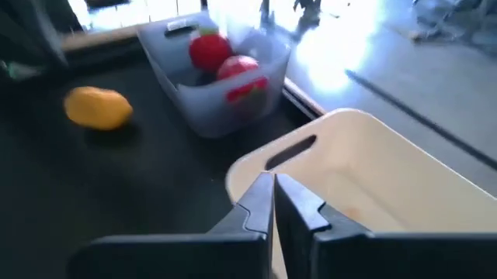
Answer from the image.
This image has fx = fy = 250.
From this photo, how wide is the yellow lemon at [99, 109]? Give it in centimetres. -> 4.8 centimetres
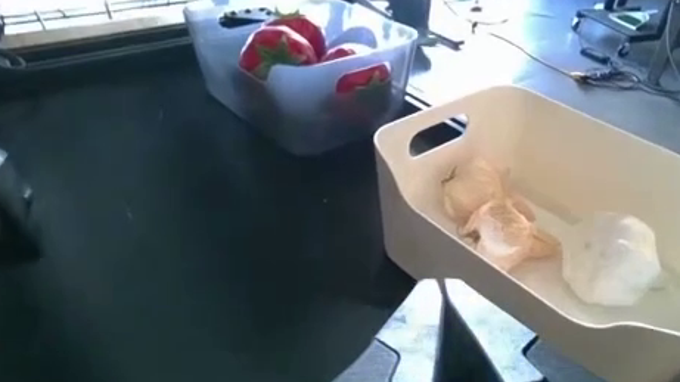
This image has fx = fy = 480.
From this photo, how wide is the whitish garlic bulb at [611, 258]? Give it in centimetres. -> 5.4 centimetres
